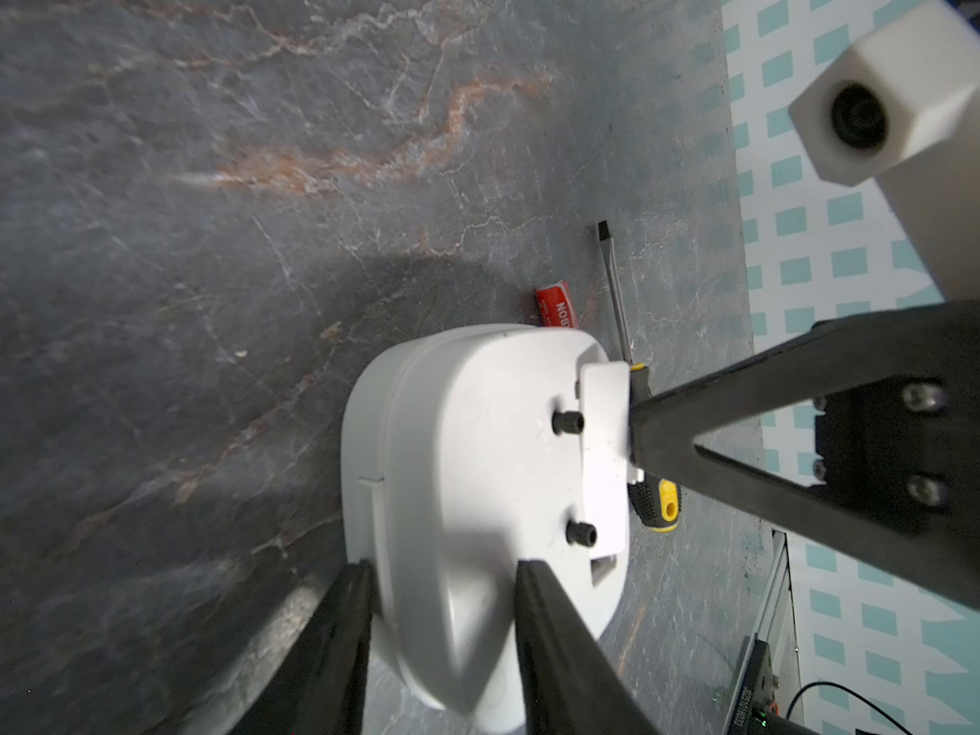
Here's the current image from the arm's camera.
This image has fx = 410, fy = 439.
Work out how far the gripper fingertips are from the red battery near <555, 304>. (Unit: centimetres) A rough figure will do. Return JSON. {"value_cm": 12}
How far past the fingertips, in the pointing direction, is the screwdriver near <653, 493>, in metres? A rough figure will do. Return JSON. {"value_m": 0.10}
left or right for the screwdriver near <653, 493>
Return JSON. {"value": "right"}
